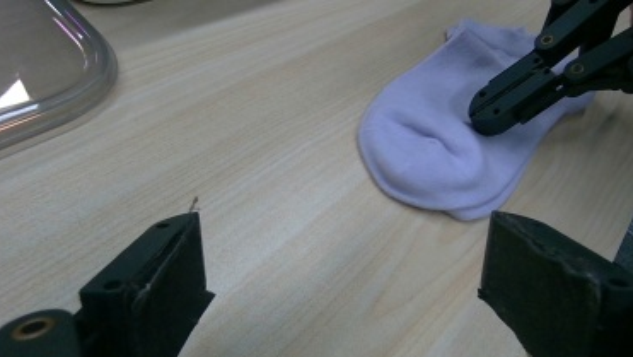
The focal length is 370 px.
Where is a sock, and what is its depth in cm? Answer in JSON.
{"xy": [449, 169], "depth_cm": 17.2}
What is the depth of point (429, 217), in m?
0.167
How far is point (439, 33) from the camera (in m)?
0.261
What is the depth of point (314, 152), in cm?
17.2
